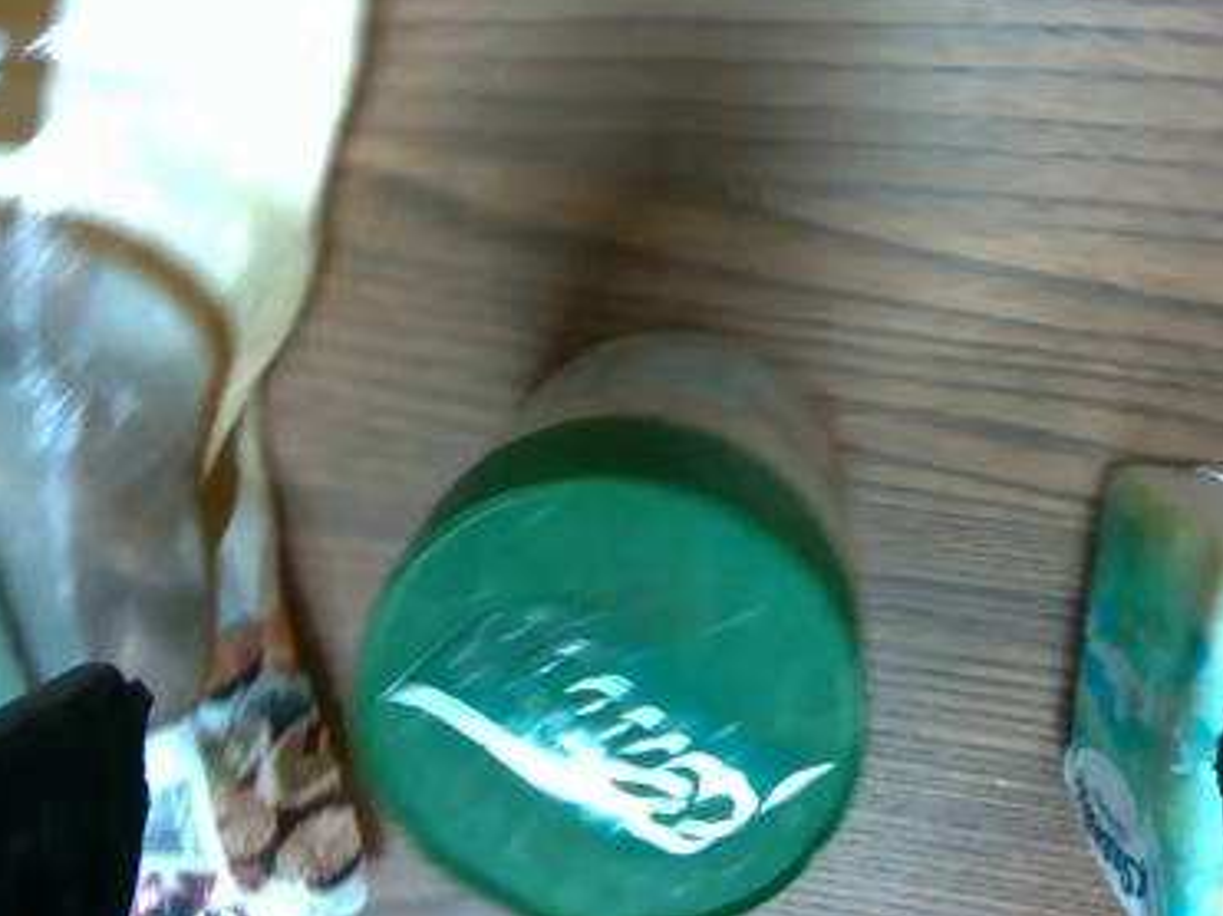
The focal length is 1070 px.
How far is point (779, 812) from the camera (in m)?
0.120
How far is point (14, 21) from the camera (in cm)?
16.7
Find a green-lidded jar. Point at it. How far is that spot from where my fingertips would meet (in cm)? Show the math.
Where the fingertips would meet: at (710, 727), depth ≈ 9.5 cm
Green-lidded jar: at (614, 706), depth ≈ 11.9 cm
Ahead = object depth - fingertip depth = 11.9 - 9.5 = 2.4 cm
Right of the fingertips ≈ -1.1 cm
Down from the fingertips ≈ 0.7 cm
Straight-line distance = sqrt(ahead^2 + right^2 + down^2) = sqrt(2.4^2 + (-1.1)^2 + 0.7^2) = 2.7 cm
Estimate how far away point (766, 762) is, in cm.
11.9
